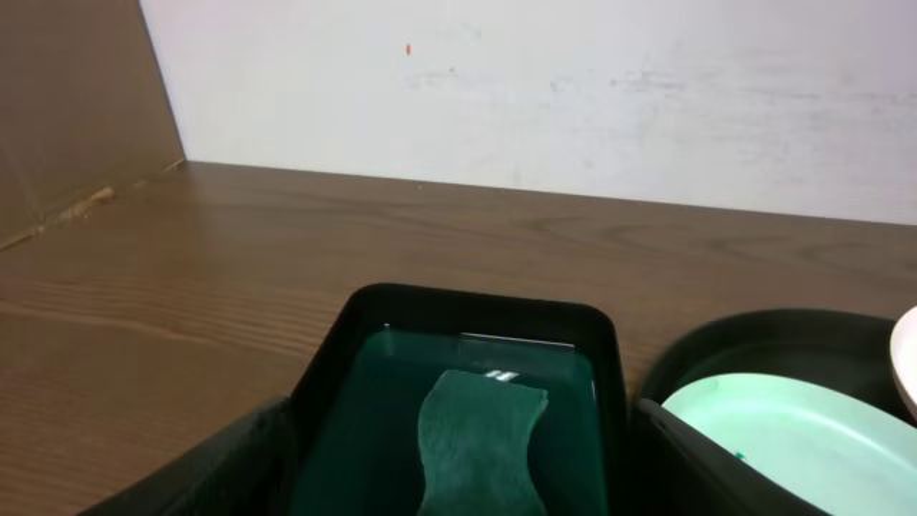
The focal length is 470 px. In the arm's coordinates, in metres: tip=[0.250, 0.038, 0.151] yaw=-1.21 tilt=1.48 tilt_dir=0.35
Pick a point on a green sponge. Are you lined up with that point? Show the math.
Green sponge: pixel (483, 445)
Where the gripper would land if lowered vertically: below the image
Offset right in the image ~ 0.015 m
Offset up in the image ~ 0.095 m
Image right, in the arm's axes = (cos(yaw), sin(yaw)) = (cos(-1.21), sin(-1.21)) = (0.353, -0.936)
Image up, in the arm's axes = (-sin(yaw), cos(yaw)) = (0.936, 0.353)
Move = offset right * image right + offset up * image up = 0.015 * (0.353, -0.936) + 0.095 * (0.936, 0.353) = (0.094, 0.019) m
Target = tip + move = (0.250, 0.038) + (0.094, 0.019) = (0.344, 0.057) m
Distance to move = sqrt(0.094**2 + 0.019**2) = 0.096 m
Lined up (within 0.02 m)? 0.096 >= 0.02, so no
